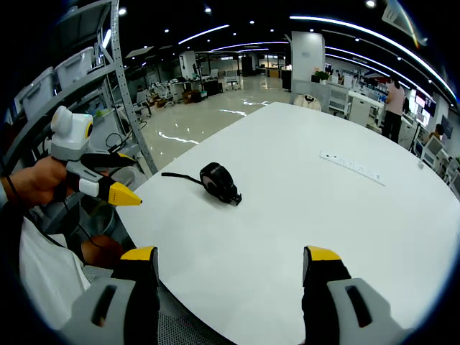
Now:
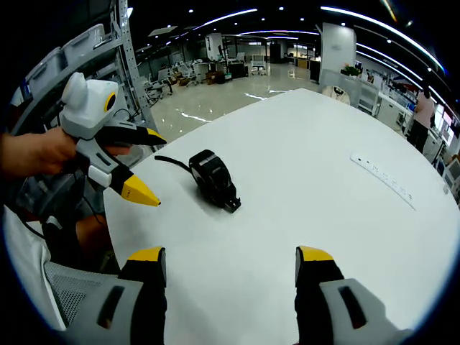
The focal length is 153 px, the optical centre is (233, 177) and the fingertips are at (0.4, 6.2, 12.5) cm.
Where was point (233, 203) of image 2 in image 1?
[236, 198]
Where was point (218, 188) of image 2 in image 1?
[226, 188]
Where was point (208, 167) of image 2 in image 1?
[218, 174]
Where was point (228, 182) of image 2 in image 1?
[231, 183]
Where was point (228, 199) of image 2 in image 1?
[232, 196]
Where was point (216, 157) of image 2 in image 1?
[221, 167]
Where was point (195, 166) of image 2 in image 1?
[207, 174]
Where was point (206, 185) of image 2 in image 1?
[217, 187]
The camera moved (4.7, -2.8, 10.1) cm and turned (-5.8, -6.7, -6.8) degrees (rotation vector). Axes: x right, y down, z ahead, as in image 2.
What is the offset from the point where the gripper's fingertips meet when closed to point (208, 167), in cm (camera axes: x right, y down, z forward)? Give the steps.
Same point in image 1: (218, 174)
Lens distortion: small
Corrected for the turn = (218, 174) rotated by (5.8, 6.7, 6.8) degrees = (237, 158)
Disparity in x = 237 - 208 = 29 px
Pixels from centre = 237 - 233 = 4 px
Depth = (focal length * move right - pixels from centre * move ahead) / disparity = (153 * 4.7 - 4 * 10.1) / 29 = (719.1 - 40.4) / 29 = 678.7 / 29 = 23.4 cm
Right of the camera = (x - centre x) * depth / focal length = (208 - 233) * 23.4 / 153 = -3.8 cm
Down from the camera = (y - centre y) * depth / focal length = (167 - 177) * 23.4 / 153 = -1.5 cm
From the fingertips = (right, down, depth) - fingertips = (-3.8, -1.5, 23.4) - (0.4, 6.2, 12.5) = (-4.2, -7.7, 10.9) cm
Is that point where the fingertips would close? no
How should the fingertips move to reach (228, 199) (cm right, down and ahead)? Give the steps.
Same point in image 1: (232, 196)
Lens distortion: small
Corrected for the turn = (232, 196) rotated by (5.8, 6.7, 6.8) degrees = (249, 181)
Disparity in x = 249 - 228 = 21 px
Pixels from centre = 249 - 233 = 16 px
Depth = (focal length * move right - pixels from centre * move ahead) / disparity = (153 * 4.7 - 16 * 10.1) / 21 = (719.1 - 161.6) / 21 = 557.5 / 21 = 26.5 cm
Right of the camera = (x - centre x) * depth / focal length = (228 - 233) * 26.5 / 153 = -0.9 cm
Down from the camera = (y - centre y) * depth / focal length = (199 - 177) * 26.5 / 153 = 3.8 cm
From the fingertips = (right, down, depth) - fingertips = (-0.9, 3.8, 26.5) - (0.4, 6.2, 12.5) = (-1.3, -2.4, 14.0) cm
Is that point where the fingertips would close? no
